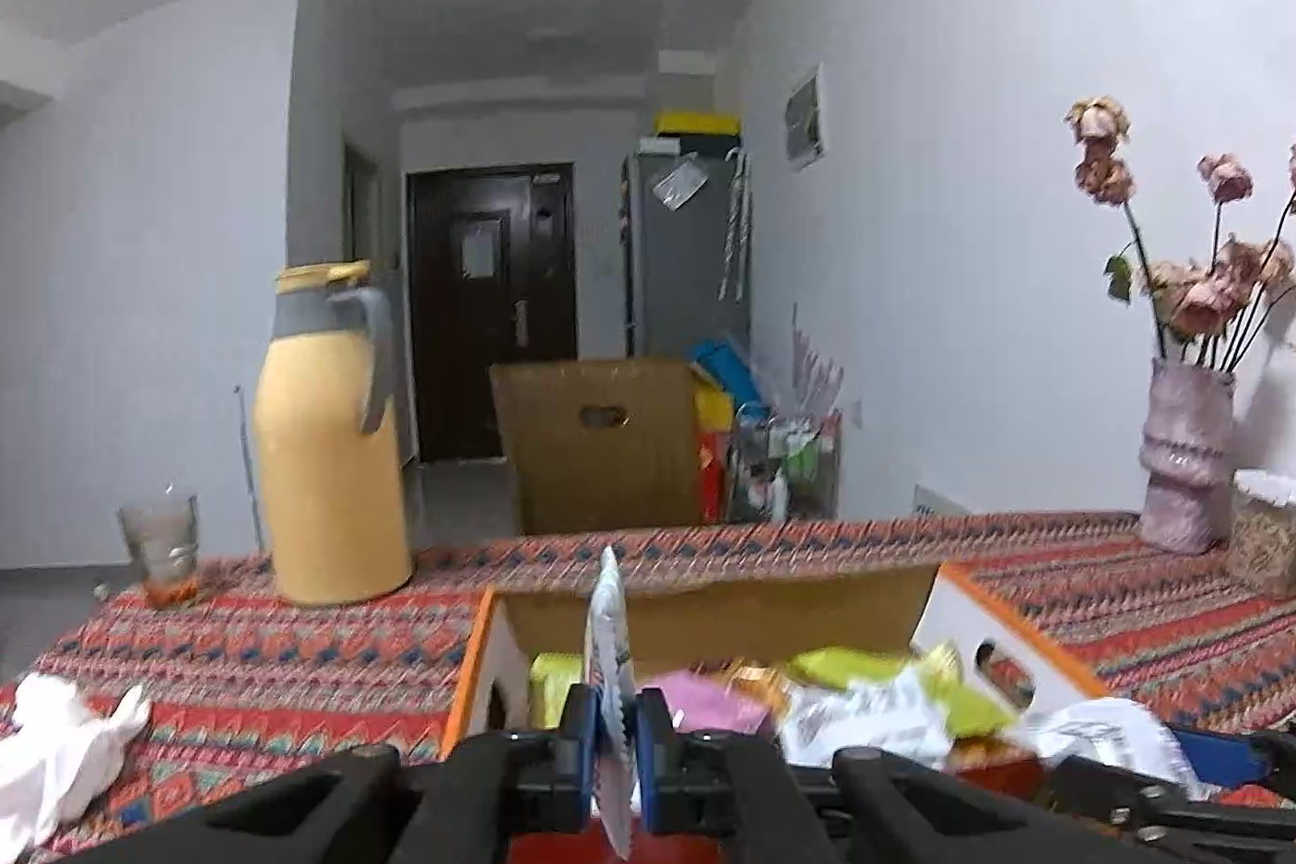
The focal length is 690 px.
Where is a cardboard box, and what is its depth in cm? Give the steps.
Location: (595, 435)
Opposite edges: (504, 450), (697, 441)
Apparent size = sqrt((697 - 504)^2 + (450 - 441)^2) = 193 px
True size ≈ 37.4 cm
Depth = focal length * true size / apparent size = 690 * 37.4 / 193 = 133.7 cm
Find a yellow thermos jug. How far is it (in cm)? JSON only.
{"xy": [324, 407], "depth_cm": 55.5}
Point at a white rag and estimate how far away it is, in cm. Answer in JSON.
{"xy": [68, 764], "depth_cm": 29.0}
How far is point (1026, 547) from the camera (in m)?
0.700
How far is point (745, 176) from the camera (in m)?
2.880
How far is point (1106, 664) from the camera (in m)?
0.438
